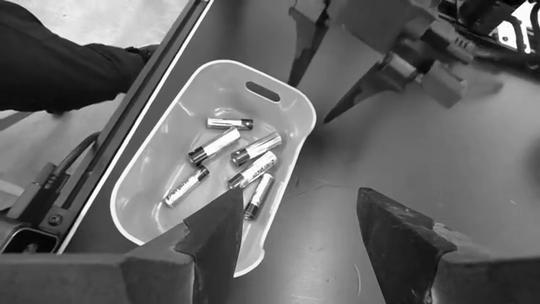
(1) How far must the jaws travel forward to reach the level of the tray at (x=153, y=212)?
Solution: 0.08 m
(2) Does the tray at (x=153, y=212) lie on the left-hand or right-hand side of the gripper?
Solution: left
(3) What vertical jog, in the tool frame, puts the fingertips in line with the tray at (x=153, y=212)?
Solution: down: 0.06 m
